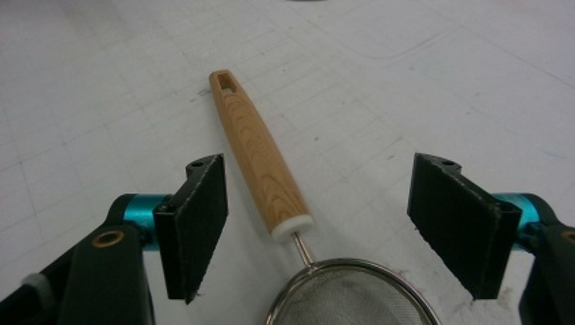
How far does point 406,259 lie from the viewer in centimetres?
13.9

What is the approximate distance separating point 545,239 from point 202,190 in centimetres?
8.1

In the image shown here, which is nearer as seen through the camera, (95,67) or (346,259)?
(346,259)

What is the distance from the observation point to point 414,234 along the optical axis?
0.145 m

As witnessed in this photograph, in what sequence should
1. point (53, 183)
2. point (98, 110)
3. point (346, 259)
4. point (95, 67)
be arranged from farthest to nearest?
point (95, 67) > point (98, 110) > point (53, 183) > point (346, 259)

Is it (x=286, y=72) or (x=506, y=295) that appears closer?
(x=506, y=295)

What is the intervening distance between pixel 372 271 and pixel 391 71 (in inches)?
5.87

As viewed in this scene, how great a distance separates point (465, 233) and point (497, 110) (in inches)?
6.27

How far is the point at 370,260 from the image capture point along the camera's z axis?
139mm

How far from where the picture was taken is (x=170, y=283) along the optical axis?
6.8 cm

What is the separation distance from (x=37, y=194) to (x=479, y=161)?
0.246 metres

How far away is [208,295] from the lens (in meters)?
0.129

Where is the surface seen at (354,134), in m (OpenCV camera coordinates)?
(0.041, -0.017, 0.180)

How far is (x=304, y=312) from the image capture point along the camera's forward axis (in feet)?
0.410

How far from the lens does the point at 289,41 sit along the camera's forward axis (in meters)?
0.232

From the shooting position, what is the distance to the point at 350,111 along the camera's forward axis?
191mm

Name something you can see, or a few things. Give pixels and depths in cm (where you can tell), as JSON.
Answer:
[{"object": "wire mesh bowl", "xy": [353, 298]}, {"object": "handle", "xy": [254, 142], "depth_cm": 15.0}]

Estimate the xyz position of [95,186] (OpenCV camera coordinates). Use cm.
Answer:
(-10.4, 1.3, 15.9)
